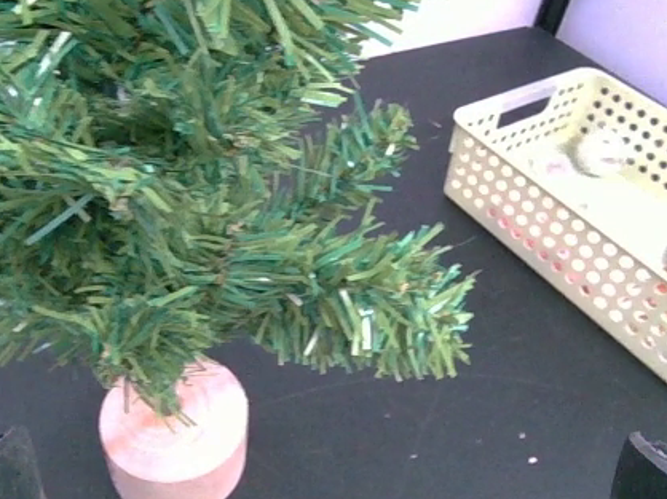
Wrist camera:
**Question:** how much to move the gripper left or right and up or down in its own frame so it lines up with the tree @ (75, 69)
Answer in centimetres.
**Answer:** left: 6.9 centimetres, up: 4.5 centimetres

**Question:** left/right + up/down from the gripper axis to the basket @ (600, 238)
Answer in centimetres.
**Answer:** right: 19.8 centimetres, down: 11.5 centimetres

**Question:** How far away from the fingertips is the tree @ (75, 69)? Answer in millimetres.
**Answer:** ~129 millimetres

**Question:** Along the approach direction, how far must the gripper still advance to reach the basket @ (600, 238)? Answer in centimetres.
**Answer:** ~35.3 centimetres

